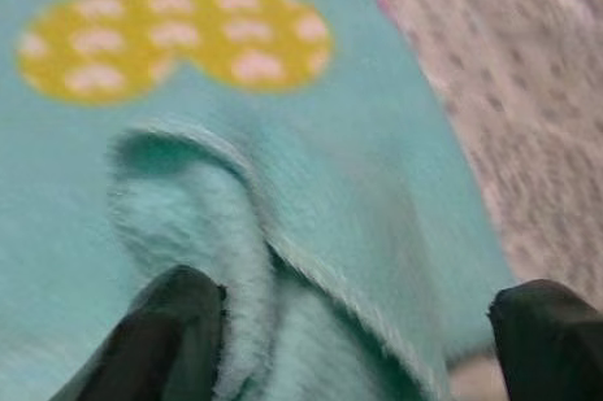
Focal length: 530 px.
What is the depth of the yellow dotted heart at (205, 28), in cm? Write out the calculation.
Actual span ~ 12.2 cm
Endpoints: (20, 44), (324, 19)
Span in the image = sqrt((324 - 20)**2 + (44 - 19)**2) = 305 px
Depth = focal length * actual span / span in the image = 530 * 12.2 / 305 = 21.2 cm
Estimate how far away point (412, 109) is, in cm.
19.1
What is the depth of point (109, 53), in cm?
20.0
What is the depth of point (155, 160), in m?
0.100
